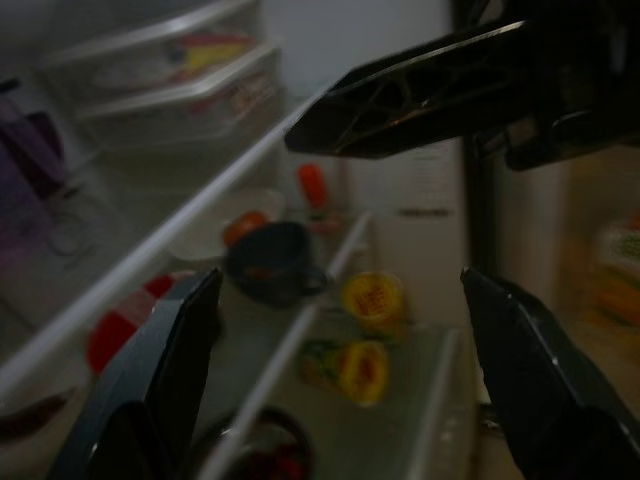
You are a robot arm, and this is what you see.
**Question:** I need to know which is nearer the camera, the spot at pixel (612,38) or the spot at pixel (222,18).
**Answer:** the spot at pixel (612,38)

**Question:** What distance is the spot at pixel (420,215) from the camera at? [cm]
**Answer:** around 49.7cm

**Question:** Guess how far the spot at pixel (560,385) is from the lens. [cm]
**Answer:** around 6.9cm

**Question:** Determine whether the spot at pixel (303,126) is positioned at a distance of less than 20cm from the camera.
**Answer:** yes

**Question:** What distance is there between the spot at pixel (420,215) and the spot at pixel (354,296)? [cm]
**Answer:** around 13.7cm

